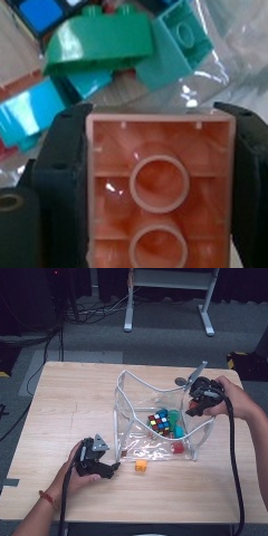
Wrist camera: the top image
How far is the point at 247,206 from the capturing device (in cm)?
8.0

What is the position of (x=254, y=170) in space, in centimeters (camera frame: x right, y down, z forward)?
(2.4, 0.7, 7.7)

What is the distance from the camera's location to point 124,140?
0.088 meters

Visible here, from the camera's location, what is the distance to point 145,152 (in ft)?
0.285

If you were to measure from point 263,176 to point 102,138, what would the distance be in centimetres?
3.5

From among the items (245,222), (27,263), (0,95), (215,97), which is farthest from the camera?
(215,97)

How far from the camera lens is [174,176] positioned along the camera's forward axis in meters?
0.087

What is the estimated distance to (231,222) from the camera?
8.8 centimetres

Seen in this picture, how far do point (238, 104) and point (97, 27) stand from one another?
11.6 cm

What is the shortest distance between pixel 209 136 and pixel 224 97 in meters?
0.162

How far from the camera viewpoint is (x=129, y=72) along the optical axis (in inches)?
9.07

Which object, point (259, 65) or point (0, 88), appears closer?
point (0, 88)

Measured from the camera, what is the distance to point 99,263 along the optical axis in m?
0.085

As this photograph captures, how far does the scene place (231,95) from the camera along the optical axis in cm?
24.3

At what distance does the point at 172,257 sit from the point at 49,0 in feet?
0.407

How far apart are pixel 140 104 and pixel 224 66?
0.058 metres

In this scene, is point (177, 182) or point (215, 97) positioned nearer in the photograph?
point (177, 182)

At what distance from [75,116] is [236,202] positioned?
0.043 metres

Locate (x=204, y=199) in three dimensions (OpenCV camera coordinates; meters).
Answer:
(0.016, 0.014, 0.088)

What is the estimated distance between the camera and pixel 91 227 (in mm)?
87

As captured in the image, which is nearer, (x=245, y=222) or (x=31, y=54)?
(x=245, y=222)

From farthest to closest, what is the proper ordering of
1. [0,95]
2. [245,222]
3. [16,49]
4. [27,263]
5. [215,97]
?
1. [215,97]
2. [16,49]
3. [0,95]
4. [245,222]
5. [27,263]

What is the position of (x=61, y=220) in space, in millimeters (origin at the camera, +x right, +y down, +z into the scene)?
(-14, 17, 76)
